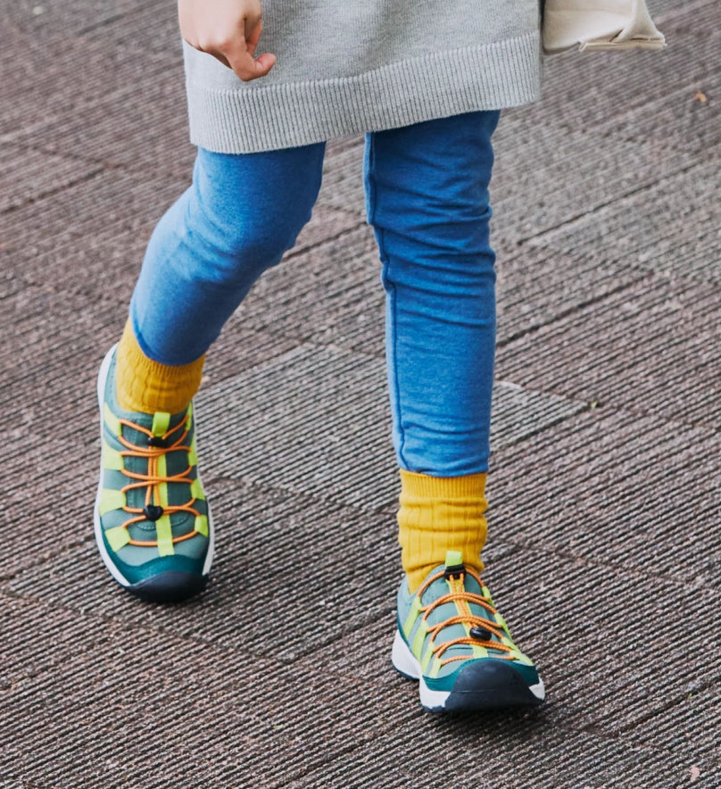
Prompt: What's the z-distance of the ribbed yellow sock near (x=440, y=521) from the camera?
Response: 139.3 cm or so.

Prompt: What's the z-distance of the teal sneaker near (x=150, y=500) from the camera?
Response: 151.3 cm or so.

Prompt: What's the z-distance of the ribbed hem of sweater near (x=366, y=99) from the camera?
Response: 128.9 cm or so.

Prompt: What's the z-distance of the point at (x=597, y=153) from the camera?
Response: 204.1 cm or so.

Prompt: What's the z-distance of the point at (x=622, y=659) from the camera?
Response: 142.8 cm or so.

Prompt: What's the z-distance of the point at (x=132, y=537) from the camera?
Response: 150.7 cm or so.

